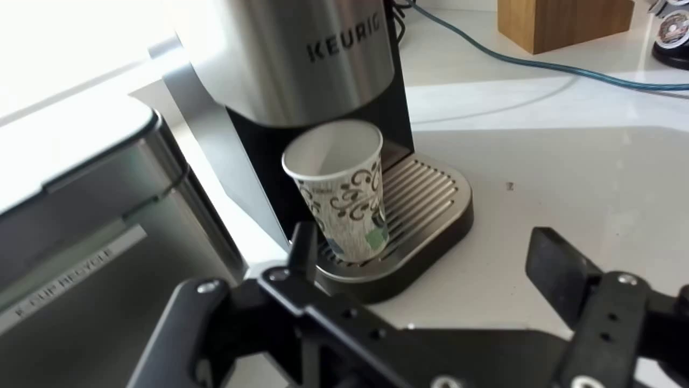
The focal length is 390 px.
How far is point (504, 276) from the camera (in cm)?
38.2
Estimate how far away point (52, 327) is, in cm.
29.0
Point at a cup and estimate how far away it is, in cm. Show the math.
Pixel: (331, 157)
Edges: (311, 211), (381, 169)
Apparent size = √((381 - 311)² + (211 - 169)²) = 82 px
Actual size ≈ 7.2 cm
Depth = focal length × actual size / apparent size = 390 × 7.2 / 82 = 34.2 cm
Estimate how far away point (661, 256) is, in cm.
35.7
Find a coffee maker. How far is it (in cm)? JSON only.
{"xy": [293, 68], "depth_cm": 25.3}
